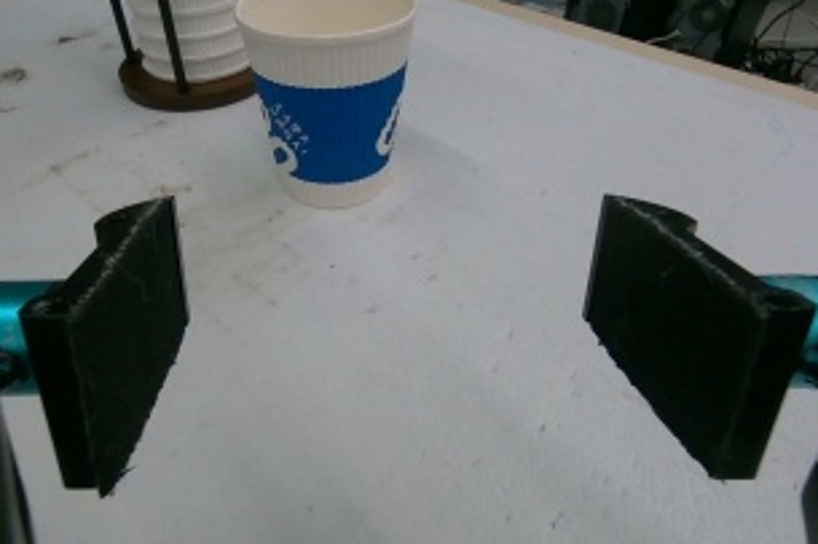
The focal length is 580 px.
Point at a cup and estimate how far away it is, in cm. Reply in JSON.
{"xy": [325, 105], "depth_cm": 24.9}
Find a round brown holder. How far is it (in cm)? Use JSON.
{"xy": [154, 92], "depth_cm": 37.3}
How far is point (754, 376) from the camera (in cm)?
7.2
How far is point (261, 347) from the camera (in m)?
0.231
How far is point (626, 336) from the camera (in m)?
0.100
